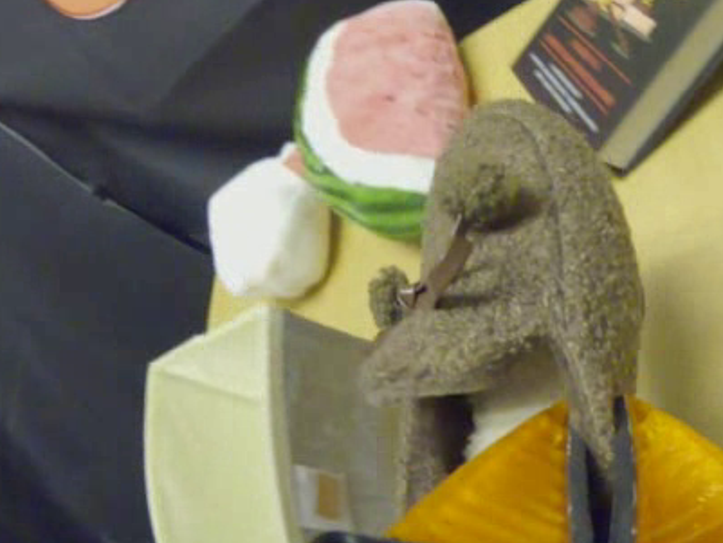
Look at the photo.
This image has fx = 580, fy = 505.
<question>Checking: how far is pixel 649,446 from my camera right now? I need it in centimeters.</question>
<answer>Approx. 11.2 centimeters.</answer>
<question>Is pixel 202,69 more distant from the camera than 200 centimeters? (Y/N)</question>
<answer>N.</answer>
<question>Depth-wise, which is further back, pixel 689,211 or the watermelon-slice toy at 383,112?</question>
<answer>The watermelon-slice toy at 383,112.</answer>
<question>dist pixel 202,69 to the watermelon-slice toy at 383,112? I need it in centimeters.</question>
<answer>Approx. 48.2 centimeters.</answer>
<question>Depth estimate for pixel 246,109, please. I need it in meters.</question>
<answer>Approx. 0.864 meters.</answer>
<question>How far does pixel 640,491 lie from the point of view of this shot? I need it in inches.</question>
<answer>Approx. 3.8 inches.</answer>
